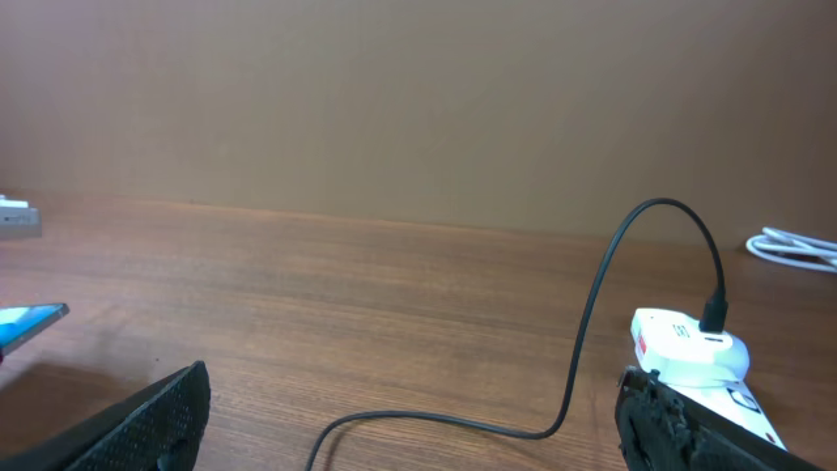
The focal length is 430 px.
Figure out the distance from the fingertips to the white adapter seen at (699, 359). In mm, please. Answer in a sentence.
The white adapter seen at (699, 359) is located 293 mm from the end effector's fingertips.
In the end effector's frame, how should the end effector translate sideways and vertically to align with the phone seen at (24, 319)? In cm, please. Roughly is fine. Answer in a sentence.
The alignment correction needed for the phone seen at (24, 319) in the end effector's frame is 31 cm to the left and 13 cm down.
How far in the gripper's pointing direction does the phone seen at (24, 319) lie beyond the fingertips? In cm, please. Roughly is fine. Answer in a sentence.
Along where the gripper points, the separation between its tips and the phone seen at (24, 319) is 20 cm.
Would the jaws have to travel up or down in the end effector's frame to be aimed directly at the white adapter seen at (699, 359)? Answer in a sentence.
In the gripper's own frame, pointing straight at the white adapter seen at (699, 359) requires the gripper to move down.
